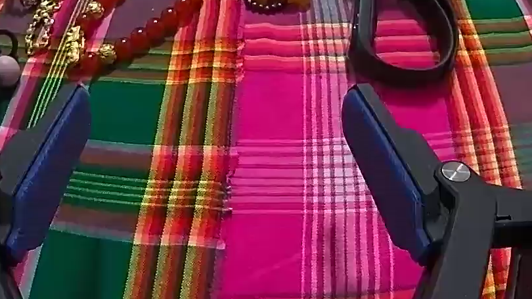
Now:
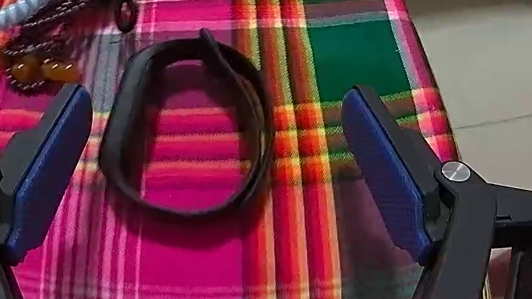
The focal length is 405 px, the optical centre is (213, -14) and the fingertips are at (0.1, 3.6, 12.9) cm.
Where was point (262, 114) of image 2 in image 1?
[448, 20]
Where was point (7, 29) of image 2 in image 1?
out of view
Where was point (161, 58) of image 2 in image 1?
out of view
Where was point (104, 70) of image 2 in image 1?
out of view
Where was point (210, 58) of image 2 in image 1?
out of view
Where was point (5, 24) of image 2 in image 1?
out of view
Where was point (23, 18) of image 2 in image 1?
out of view
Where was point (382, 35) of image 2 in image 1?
out of view
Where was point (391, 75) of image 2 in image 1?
[510, 7]
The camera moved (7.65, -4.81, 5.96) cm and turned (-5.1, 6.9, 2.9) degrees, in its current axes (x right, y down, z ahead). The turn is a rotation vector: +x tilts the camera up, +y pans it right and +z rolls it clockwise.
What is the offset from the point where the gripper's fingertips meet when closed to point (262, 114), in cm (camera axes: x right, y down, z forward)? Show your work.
Same point in image 1: (448, 20)
Lens distortion: noticeable, but triangulation still works here
With the camera's turn undone = (448, 20) rotated by (5.1, -6.9, -2.9) degrees = (387, -27)
Disparity in y = -27 - 114 = -141 px
Pixels from centre = -27 - (-14) = -13 px
Depth = (focal length × move down - pixels from centre × move ahead) / disparity = (405 × (-4.81) - (-13) × 5.96) / (-141) = (-1948.05 - (-77.48)) / (-141) = -1870.57 / (-141) = 13.3 cm
Right of the camera ≈ 1.7 cm
Down from the camera ≈ 4.4 cm
From the fingertips = (right, down, depth) - fingertips = (1.7, 4.4, 13.3) - (0.1, 3.6, 12.9) = (1.6, 0.8, 0.4) cm
Between the fingers? yes
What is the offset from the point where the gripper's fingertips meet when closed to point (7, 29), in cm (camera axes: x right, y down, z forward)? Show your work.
Same point in image 1: out of view, so can't triangulate
Depth by eye ≈ 15.1 cm
Right of the camera ≈ -8.5 cm
Down from the camera ≈ 1.8 cm
From the fingertips = (right, down, depth) - fingertips = (-8.5, 1.8, 15.1) - (0.1, 3.6, 12.9) = (-8.6, -1.8, 2.2) cm
Between the fingers? no
